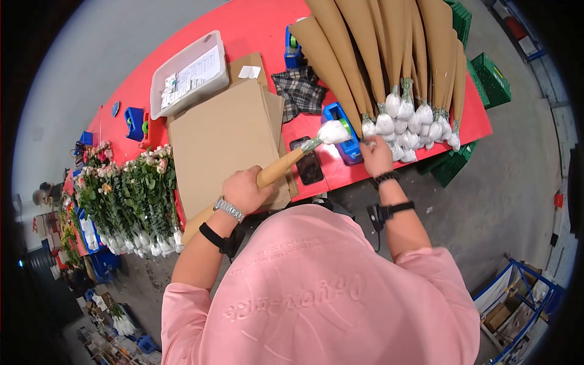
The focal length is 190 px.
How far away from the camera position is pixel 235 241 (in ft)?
1.350

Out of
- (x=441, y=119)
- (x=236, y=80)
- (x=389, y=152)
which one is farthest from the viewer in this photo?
(x=236, y=80)

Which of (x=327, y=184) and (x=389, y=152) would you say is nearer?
(x=389, y=152)

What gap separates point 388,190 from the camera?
1.300ft

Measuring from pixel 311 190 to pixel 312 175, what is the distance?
0.169 feet

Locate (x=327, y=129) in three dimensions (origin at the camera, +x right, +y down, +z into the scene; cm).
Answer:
(6.3, -13.2, 38.3)

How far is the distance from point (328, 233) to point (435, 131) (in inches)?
19.68

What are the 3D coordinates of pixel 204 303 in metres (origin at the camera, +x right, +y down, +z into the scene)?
(-0.167, 0.202, 0.261)

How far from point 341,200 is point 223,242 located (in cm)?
118.6

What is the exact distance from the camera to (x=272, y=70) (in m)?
0.644

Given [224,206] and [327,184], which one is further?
[327,184]

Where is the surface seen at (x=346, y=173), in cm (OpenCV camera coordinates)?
(17.2, -6.2, 65.4)

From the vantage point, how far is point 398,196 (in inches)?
15.27

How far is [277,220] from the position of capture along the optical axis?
405mm

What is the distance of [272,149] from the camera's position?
1.864 feet

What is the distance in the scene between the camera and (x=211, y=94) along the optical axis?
64.1cm

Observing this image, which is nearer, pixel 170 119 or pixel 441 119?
pixel 441 119

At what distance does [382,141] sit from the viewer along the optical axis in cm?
43.0

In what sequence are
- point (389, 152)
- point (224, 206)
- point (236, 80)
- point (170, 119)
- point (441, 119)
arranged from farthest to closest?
point (170, 119)
point (236, 80)
point (441, 119)
point (389, 152)
point (224, 206)

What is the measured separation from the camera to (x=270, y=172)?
41.2 cm

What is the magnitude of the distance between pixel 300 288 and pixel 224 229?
204mm

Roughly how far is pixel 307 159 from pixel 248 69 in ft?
1.480

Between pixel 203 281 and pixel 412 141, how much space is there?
691mm
